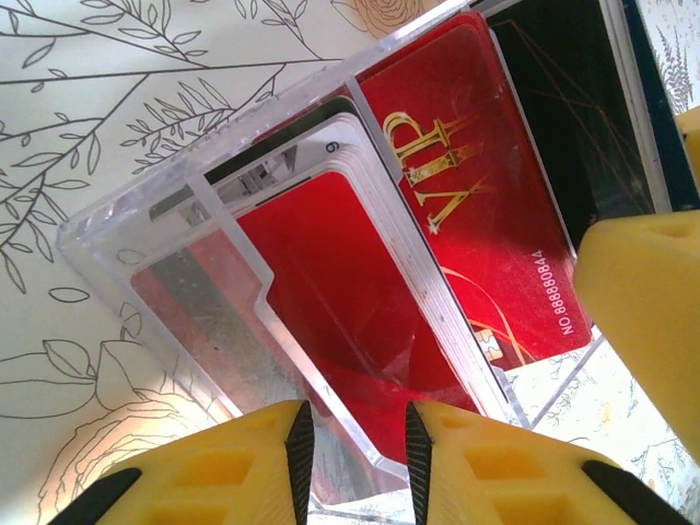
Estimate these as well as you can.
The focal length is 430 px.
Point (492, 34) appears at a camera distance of 81 millimetres.
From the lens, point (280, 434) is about 73 millimetres away.
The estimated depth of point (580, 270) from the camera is 79 millimetres.
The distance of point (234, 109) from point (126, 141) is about 30 millimetres.
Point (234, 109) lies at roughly 117 millimetres from the camera.
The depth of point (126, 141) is 101 millimetres.
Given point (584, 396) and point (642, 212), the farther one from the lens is point (584, 396).
